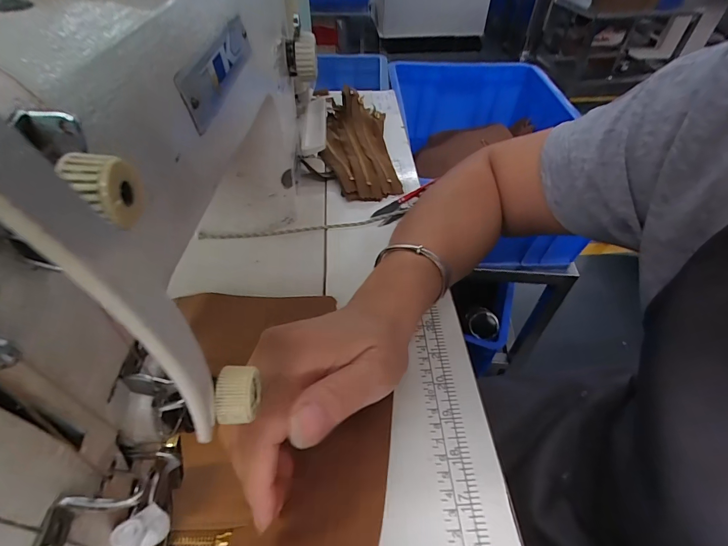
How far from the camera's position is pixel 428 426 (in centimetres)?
25.2

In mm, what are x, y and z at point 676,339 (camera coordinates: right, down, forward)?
(190, 41, 226)

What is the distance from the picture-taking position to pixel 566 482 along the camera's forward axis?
36.0 centimetres

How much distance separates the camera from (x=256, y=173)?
330 millimetres

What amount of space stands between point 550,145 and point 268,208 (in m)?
0.253

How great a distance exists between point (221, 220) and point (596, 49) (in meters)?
2.372

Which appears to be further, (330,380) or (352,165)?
(352,165)

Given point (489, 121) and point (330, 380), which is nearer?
point (330, 380)

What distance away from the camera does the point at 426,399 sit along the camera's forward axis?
0.265 metres

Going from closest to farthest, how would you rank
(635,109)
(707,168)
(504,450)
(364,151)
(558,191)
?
1. (707,168)
2. (635,109)
3. (558,191)
4. (504,450)
5. (364,151)

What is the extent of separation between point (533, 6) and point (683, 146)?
2544mm

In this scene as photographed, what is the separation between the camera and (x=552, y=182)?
300 millimetres

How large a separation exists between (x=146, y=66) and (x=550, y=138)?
29.1cm

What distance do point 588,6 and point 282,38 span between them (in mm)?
2189

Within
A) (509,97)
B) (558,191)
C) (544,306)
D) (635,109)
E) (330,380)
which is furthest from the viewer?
(509,97)

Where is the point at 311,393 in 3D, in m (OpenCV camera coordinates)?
(-0.023, 0.053, 0.163)

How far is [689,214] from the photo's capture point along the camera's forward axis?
0.749ft

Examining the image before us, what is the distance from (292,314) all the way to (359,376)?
0.140m

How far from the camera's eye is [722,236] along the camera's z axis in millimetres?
202

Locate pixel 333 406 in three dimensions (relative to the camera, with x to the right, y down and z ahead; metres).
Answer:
(-0.013, 0.058, 0.162)

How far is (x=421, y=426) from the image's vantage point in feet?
0.826

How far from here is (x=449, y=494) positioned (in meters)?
0.225
